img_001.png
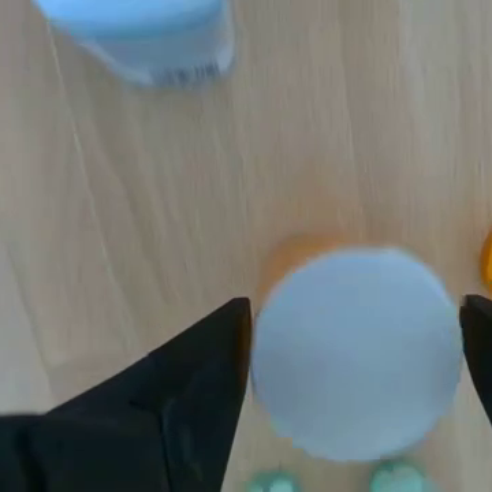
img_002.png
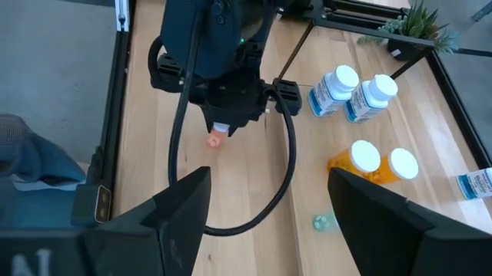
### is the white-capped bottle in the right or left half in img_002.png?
right

